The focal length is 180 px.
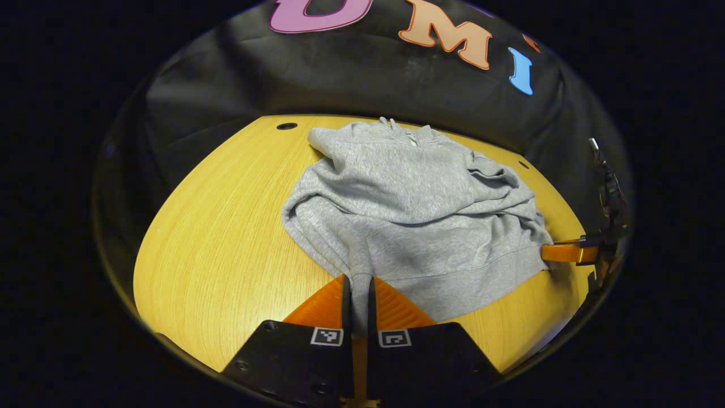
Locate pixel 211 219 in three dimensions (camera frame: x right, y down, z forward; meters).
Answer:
(-0.181, 0.017, 0.161)

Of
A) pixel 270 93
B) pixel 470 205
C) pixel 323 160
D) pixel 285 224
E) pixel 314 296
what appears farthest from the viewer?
pixel 270 93

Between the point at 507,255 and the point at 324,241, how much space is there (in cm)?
20.6

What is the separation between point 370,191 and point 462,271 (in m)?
0.130

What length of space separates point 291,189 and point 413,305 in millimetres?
195

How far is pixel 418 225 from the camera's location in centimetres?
18.3

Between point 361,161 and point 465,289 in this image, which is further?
point 361,161

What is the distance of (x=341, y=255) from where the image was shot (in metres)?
0.150

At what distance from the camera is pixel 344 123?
1.371 ft

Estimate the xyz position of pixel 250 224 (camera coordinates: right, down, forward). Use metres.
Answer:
(-0.121, 0.021, 0.169)

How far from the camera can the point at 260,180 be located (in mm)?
221

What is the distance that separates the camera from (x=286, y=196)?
20.5 centimetres

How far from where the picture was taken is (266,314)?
4.21 inches

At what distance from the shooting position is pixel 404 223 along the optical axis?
17.9cm

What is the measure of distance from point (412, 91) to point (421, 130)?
0.166 metres

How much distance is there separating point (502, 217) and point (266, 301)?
0.300 m

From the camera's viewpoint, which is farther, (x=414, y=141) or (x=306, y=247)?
(x=414, y=141)

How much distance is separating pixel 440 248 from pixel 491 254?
0.071 meters

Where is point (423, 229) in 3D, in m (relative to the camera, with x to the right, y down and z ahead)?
(0.064, 0.027, 0.179)

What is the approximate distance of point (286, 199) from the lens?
20.2 cm

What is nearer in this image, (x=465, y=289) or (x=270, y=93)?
(x=465, y=289)

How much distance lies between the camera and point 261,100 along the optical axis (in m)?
0.374

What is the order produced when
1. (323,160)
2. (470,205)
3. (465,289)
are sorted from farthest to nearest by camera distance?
(323,160), (470,205), (465,289)
